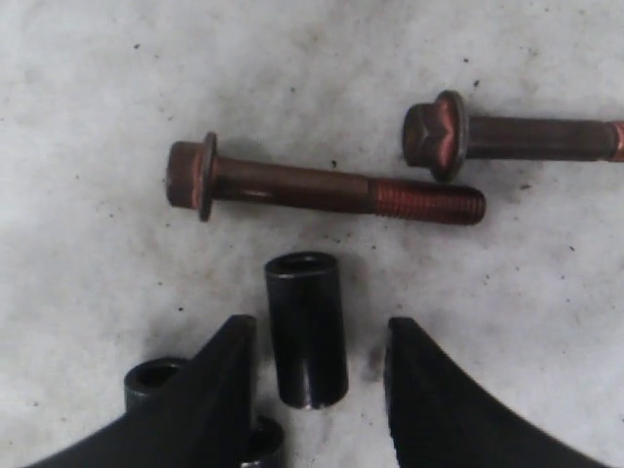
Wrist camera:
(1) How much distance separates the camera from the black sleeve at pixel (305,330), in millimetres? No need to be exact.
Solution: 110 millimeters.
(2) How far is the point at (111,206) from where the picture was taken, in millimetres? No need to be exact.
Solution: 117 millimeters.
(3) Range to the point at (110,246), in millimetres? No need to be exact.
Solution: 119 millimeters.
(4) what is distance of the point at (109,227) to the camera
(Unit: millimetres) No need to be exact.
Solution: 118 millimeters.
